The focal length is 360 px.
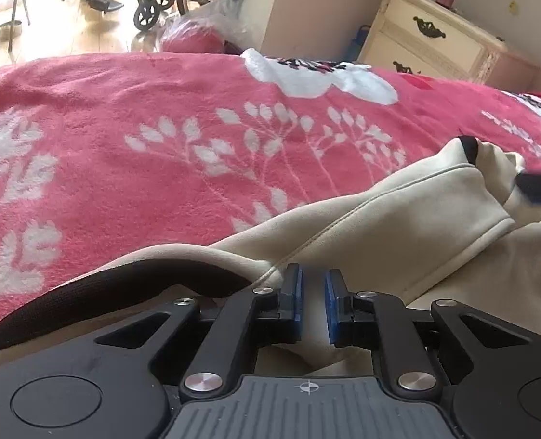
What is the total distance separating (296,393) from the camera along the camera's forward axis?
6.2cm

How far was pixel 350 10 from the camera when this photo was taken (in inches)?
50.47

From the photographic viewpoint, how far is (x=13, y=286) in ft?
0.43

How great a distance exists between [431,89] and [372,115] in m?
0.19

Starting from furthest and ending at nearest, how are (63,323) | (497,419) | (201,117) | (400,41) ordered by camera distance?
(400,41)
(201,117)
(63,323)
(497,419)

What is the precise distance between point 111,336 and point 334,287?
0.240 feet

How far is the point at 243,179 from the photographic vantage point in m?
0.22

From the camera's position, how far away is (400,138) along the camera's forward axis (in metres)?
0.31

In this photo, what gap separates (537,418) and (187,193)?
186 mm

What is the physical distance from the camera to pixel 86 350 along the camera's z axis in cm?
7.2

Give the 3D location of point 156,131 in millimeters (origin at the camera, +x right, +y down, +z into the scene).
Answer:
(-75, -56, 224)

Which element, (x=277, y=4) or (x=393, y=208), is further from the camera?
(x=277, y=4)

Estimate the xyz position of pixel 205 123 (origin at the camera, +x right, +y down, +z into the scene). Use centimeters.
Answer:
(-4.6, -6.6, 24.4)

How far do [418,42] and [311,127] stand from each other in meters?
1.06

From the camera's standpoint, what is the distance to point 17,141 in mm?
185

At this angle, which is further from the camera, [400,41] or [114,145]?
[400,41]

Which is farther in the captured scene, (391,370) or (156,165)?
(156,165)

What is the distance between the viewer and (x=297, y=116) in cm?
28.4

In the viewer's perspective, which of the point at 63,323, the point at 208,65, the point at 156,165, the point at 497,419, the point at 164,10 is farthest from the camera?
the point at 164,10

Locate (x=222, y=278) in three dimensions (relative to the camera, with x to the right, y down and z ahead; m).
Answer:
(-0.018, 0.022, 0.134)

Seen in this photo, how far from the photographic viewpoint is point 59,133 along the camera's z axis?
20.0cm

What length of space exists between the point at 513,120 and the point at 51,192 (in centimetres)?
61.1

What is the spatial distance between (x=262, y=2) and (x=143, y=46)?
0.60 meters
